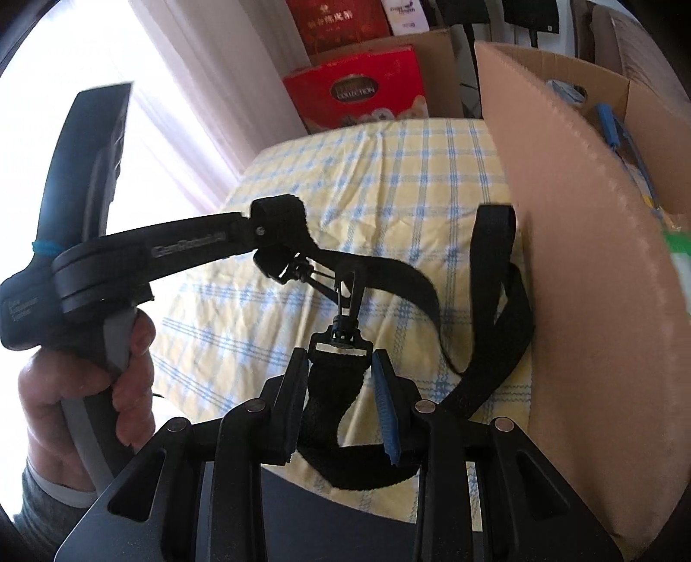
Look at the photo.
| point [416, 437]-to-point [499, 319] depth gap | 3 inches |
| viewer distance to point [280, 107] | 18 inches |
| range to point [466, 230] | 7 inches |
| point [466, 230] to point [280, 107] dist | 19 inches |
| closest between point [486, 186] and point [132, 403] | Point [132, 403] |
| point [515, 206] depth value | 7 inches |
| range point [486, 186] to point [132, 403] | 12 inches |
